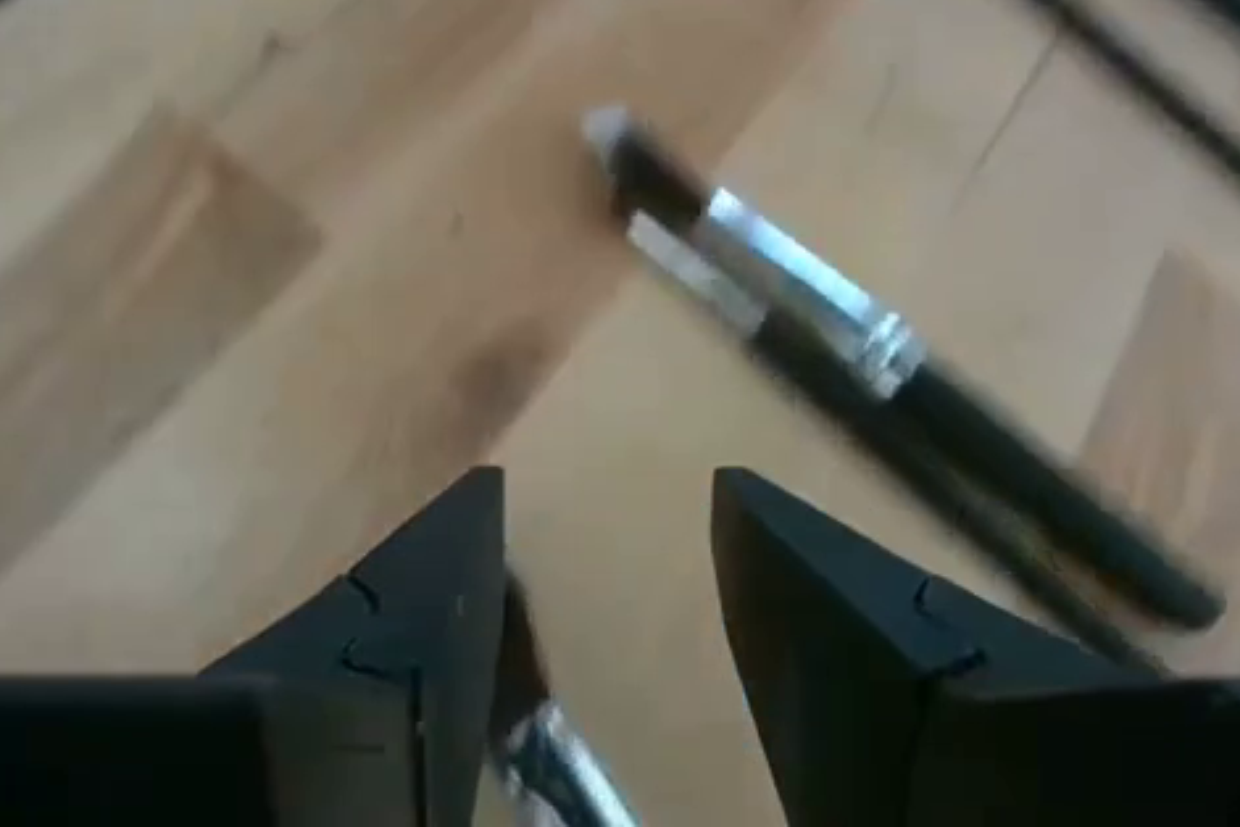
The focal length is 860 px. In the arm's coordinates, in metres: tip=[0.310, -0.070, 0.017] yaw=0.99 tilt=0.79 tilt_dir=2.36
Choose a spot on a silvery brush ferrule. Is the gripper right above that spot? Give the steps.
Silvery brush ferrule: at (559, 762)
Spot straight below the gripper: (563, 559)
Gap right in the picture ≈ -0.001 m
Gap up in the picture ≈ -0.029 m
Picture right, in the arm's axes = (cos(yaw), sin(yaw)) = (cos(0.99), sin(0.99)) = (0.549, 0.836)
Picture up, in the arm's axes = (-sin(yaw), cos(yaw)) = (-0.836, 0.549)
Move = gap right * picture right + gap up * picture up = -0.001 * (0.549, 0.836) + (-0.029) * (-0.836, 0.549) = (0.024, -0.017) m
Target = tip + move = (0.310, -0.070) + (0.024, -0.017) = (0.334, -0.087) m
Length of the move = sqrt(0.024^2 + (-0.017)^2) = 0.029 m
Lined up (within 0.02 m)? 0.029 >= 0.02, so no
